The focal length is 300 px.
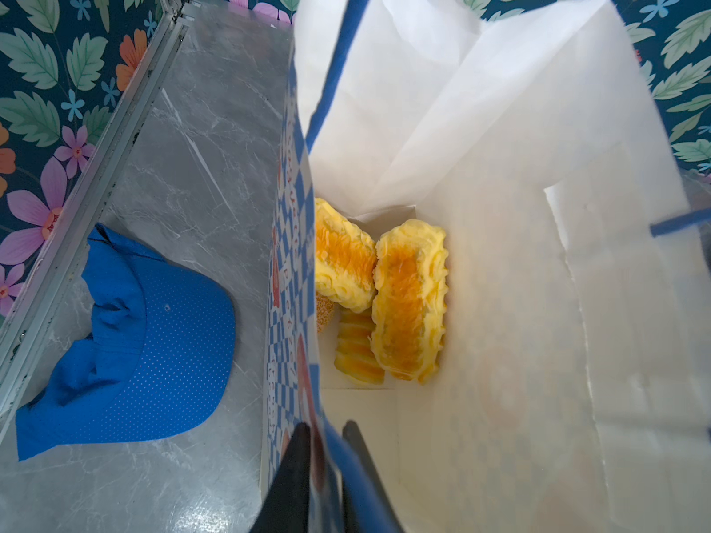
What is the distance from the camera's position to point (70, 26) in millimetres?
314

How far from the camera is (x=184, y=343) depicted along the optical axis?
0.285 metres

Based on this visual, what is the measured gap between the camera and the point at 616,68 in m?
0.130

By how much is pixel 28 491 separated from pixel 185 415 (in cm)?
14.5

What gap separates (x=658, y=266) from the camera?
0.400 feet

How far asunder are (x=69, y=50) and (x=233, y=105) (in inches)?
7.26

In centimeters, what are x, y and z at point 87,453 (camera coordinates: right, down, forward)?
(-25.7, 16.8, 26.1)

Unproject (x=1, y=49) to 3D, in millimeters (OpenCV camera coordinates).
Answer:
(-337, -194, 254)

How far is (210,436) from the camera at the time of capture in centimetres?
29.2

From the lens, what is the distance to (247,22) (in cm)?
45.7

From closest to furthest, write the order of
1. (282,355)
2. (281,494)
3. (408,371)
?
(281,494) < (282,355) < (408,371)

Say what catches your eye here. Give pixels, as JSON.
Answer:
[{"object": "paper bag", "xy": [519, 231]}]

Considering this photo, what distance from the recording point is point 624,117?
12.8cm

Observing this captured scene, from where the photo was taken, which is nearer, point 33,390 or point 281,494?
point 281,494

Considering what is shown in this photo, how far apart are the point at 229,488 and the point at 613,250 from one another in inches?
13.79

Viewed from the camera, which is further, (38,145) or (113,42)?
(113,42)

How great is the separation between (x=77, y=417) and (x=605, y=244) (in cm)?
39.2

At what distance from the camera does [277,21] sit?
47.4cm
